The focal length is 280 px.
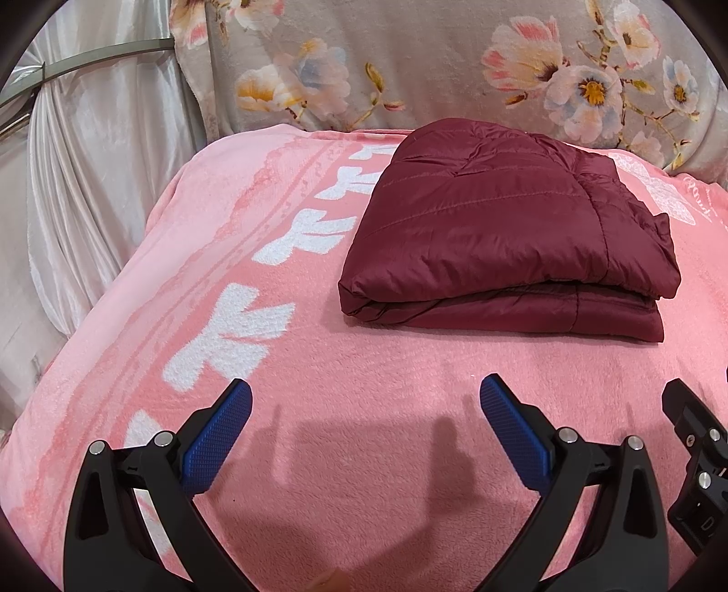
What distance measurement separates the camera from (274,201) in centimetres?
39.6

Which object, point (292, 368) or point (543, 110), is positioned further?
point (543, 110)

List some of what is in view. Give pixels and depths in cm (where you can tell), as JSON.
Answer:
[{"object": "metal bar", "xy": [90, 59]}, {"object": "dark red quilted jacket", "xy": [501, 237], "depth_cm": 13.7}, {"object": "pink blanket", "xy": [364, 456], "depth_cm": 12.2}]

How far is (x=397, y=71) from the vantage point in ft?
1.374

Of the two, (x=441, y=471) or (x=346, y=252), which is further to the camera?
(x=346, y=252)

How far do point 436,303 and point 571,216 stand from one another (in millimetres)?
101

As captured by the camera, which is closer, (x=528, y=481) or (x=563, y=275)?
(x=528, y=481)

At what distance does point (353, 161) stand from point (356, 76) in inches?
8.18

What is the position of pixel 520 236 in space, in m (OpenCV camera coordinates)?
(0.084, -0.032, 0.132)

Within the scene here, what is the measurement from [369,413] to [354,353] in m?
0.043

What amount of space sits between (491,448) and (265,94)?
714mm

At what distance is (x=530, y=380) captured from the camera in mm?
133

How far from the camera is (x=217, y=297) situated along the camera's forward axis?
9.62 inches

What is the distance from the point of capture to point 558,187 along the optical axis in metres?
0.145

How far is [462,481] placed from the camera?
0.103 meters

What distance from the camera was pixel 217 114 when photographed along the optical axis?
0.507m

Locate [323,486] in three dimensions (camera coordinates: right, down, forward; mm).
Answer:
(-19, 91, 111)

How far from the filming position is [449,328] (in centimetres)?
16.8
